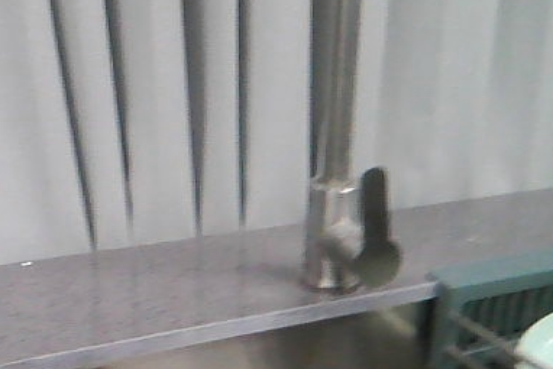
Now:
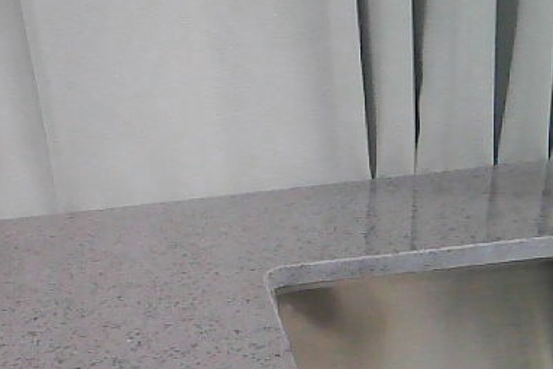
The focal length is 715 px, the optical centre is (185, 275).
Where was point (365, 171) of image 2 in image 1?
[85, 243]
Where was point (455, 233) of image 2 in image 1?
[163, 317]
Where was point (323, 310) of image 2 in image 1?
out of view
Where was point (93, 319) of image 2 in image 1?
out of view
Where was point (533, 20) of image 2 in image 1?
[222, 117]
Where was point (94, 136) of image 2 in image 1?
out of view
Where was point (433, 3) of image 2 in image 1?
[138, 98]
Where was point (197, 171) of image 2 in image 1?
out of view
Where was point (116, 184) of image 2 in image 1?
out of view
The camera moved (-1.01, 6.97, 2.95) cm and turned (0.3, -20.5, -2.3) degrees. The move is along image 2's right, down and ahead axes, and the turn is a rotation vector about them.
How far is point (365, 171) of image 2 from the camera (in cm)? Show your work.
Match in image 1: (85, 243)
Lens distortion: small
With the camera's turn undone = (85, 243) rotated by (-0.3, 20.5, 2.3) degrees = (345, 248)
Parallax in y = 248 - 171 = 77 px
Pixels from centre = 248 - 275 = -27 px
Depth = (focal length × move down - pixels from centre × move ahead) / parallax = (715 × 6.97 - (-27) × 2.95) / 77 = (4983.55 - (-79.65)) / 77 = 5063.2 / 77 = 65.8 cm
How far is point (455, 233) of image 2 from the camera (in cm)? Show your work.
Match in image 1: (163, 317)
Lens distortion: small
With the camera's turn undone = (163, 317) rotated by (-0.3, 20.5, 2.3) degrees = (426, 328)
Parallax in y = 328 - 233 = 95 px
Pixels from centre = 328 - 275 = 53 px
Depth = (focal length × move down - pixels from centre × move ahead) / parallax = (715 × 6.97 - 53 × 2.95) / 95 = (4983.55 - 156.35) / 95 = 4827.2 / 95 = 50.8 cm
